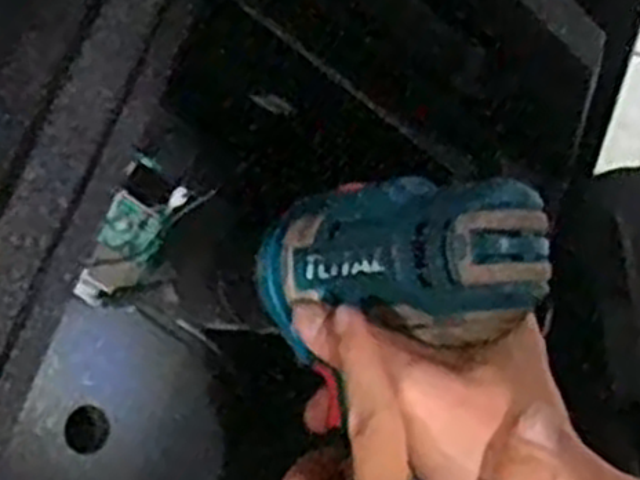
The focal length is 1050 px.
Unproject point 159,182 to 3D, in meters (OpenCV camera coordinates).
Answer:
(-0.083, -0.029, 0.555)

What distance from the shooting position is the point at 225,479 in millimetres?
578

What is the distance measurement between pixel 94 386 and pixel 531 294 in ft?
0.89

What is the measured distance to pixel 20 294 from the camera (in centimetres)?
39.8

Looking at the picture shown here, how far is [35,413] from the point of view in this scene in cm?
52.1

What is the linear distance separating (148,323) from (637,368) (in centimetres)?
27.7

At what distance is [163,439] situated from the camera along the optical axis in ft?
1.84

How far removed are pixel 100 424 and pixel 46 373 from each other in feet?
0.13

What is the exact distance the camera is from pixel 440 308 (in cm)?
35.9

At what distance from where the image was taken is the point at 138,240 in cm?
56.6

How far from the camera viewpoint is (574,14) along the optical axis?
18.77 inches

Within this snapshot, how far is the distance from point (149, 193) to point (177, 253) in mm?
37

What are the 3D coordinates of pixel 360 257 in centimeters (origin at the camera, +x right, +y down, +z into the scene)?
(1.5, 0.6, 37.6)

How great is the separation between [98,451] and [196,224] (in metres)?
0.13

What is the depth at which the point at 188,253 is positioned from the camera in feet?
1.88

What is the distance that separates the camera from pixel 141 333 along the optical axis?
560 mm

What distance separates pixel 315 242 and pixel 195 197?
0.18m

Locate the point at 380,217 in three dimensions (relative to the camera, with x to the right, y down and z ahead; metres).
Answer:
(0.022, -0.008, 0.379)
